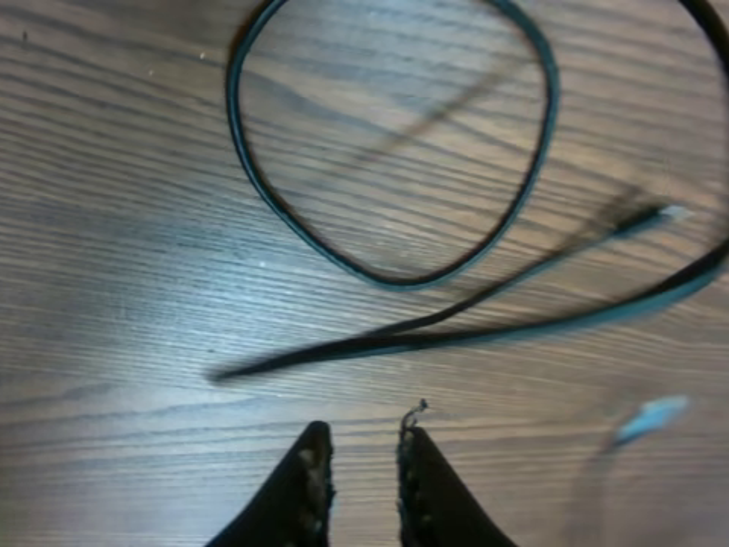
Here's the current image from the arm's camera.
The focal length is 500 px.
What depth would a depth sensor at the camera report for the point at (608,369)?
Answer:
0.291 m
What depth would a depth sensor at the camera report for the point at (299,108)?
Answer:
0.191 m
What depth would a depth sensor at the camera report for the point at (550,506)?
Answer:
0.354 m
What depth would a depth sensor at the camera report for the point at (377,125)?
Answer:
0.199 m
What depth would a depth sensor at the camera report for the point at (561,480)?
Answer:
0.340 m
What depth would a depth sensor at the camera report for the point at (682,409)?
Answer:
0.321 m
